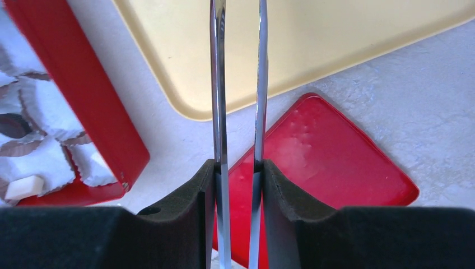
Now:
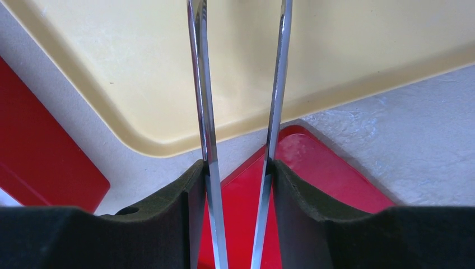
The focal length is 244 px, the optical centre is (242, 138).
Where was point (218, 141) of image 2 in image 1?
[251, 105]
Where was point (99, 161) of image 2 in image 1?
[145, 132]
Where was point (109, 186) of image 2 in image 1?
[149, 158]
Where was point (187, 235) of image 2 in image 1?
on the gripper
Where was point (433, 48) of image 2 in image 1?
[408, 25]
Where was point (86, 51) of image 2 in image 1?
[155, 32]
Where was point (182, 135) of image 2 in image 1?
hidden
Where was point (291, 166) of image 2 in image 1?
[308, 131]
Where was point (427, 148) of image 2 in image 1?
[416, 111]
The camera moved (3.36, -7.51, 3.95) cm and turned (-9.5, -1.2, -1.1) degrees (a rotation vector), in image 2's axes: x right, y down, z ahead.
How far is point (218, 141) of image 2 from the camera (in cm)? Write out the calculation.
Same point in image 1: (251, 105)
Lens distortion: small
With the camera's turn undone = (251, 105) rotated by (9.5, 1.2, 1.1) degrees = (258, 63)
Shift in y = 63 - 141 = -78 px
Pixels from centre = 63 - 138 = -75 px
Depth = (focal length * move down - pixels from centre * move ahead) / shift = (244 * (-7.51) - (-75) * 3.95) / (-78) = (-1832.44 - (-296.25)) / (-78) = -1536.19 / (-78) = 19.7 cm
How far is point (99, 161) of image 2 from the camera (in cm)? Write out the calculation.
Same point in image 1: (145, 132)
Lens distortion: small
With the camera's turn undone = (145, 132) rotated by (9.5, 1.2, 1.1) degrees = (150, 89)
Shift in y = 89 - 161 = -72 px
Pixels from centre = 89 - 138 = -49 px
Depth = (focal length * move down - pixels from centre * move ahead) / shift = (244 * (-7.51) - (-49) * 3.95) / (-72) = (-1832.44 - (-193.55)) / (-72) = -1638.89 / (-72) = 22.8 cm
